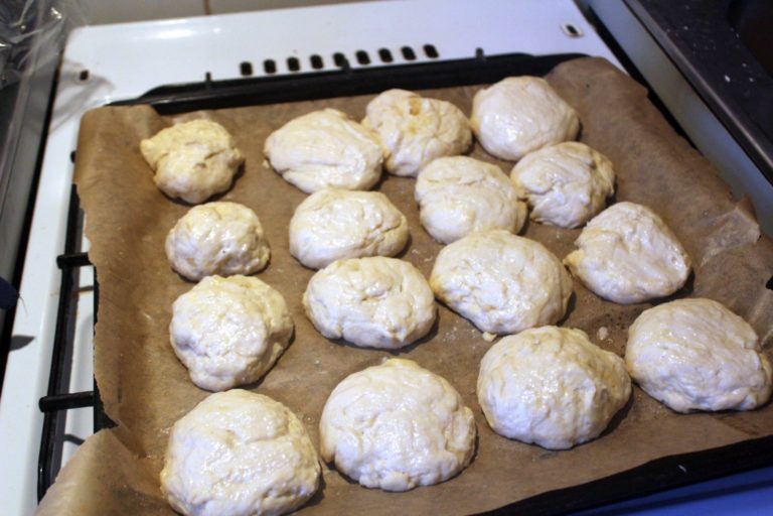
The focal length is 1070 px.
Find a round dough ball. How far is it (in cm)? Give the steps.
Pixel: (552, 387)
Edges: (479, 385), (630, 389)
Apparent size = √((630 - 479)² + (389 - 385)²) = 151 px
Actual size ≈ 8.6 cm
Distance from the camera = focal length · actual size / apparent size = 1070 · 8.6 / 151 = 60.9 cm
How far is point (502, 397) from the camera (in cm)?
61.1
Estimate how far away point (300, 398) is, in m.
0.633
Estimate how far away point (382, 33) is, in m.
0.847
